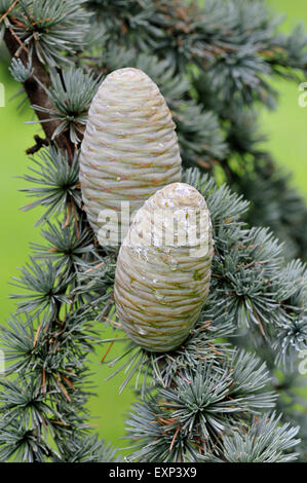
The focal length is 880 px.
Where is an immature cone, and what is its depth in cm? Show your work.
Pixel: (125, 148)
Edge pixels: (103, 243), (140, 72)
Size in the image = √((140 - 103)² + (243 - 72)²) = 175 px
Real size ≈ 8.0 cm
Depth = focal length · real size / size in the image = 880 · 8.0 / 175 = 40.2 cm
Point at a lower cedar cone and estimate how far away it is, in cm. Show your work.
Pixel: (165, 267)
Edge pixels: (149, 349), (182, 183)
Size in the image = √((182 - 149)² + (349 - 183)²) = 169 px
Real size ≈ 7.5 cm
Depth = focal length · real size / size in the image = 880 · 7.5 / 169 = 39.1 cm
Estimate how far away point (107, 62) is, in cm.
52.2
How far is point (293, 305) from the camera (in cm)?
44.7
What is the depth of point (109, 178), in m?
0.409
